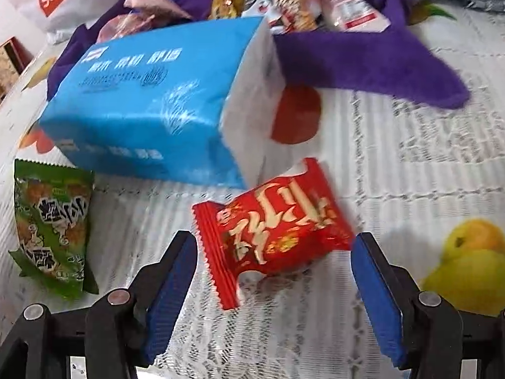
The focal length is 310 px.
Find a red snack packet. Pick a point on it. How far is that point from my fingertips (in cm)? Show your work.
Where the fingertips would meet: at (277, 243), depth ≈ 12.9 cm
Red snack packet: at (288, 221), depth ≈ 12.7 cm
Ahead = object depth − fingertip depth = 12.7 − 12.9 = -0.2 cm
Right of the fingertips ≈ 0.5 cm
Down from the fingertips ≈ -1.1 cm
Distance = √(ahead² + right² + down²) = √((-0.2)² + 0.5² + (-1.1)²) = 1.2 cm
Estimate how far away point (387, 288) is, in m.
0.076
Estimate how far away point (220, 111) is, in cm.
12.9
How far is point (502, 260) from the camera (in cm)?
11.2
